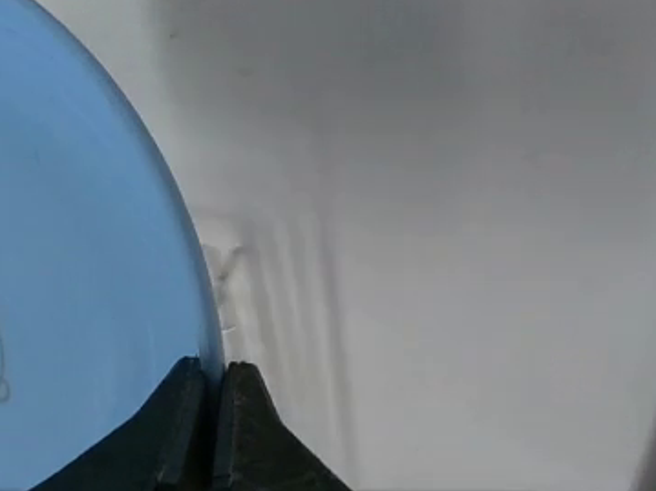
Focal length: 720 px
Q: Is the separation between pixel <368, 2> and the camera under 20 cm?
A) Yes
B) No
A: B
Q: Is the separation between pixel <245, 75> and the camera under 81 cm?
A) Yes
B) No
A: A
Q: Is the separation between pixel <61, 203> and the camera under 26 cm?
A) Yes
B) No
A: A
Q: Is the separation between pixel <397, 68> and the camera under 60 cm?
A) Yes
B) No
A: A
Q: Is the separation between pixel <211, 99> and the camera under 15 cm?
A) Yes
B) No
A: B
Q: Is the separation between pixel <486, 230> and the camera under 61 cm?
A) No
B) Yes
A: B
